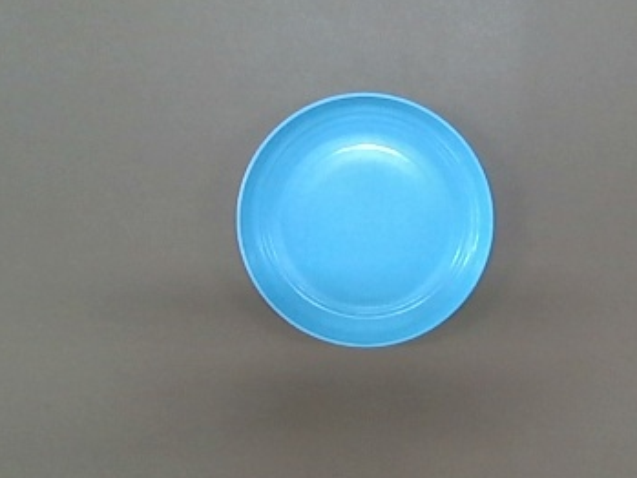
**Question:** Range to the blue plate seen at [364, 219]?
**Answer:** 56.4 cm

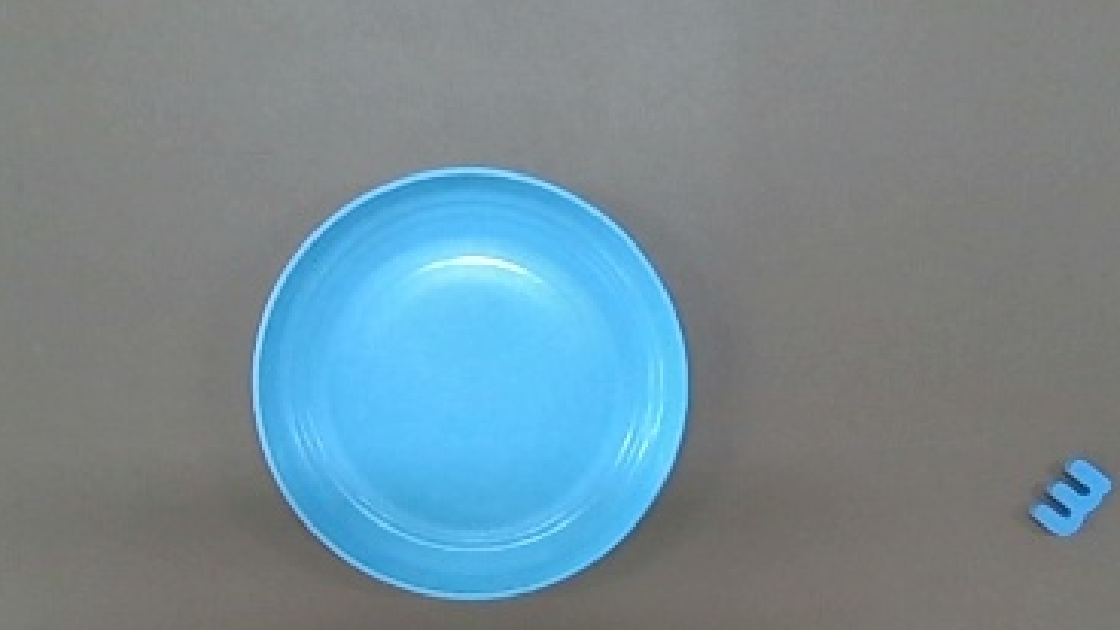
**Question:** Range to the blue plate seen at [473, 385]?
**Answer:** 55.4 cm

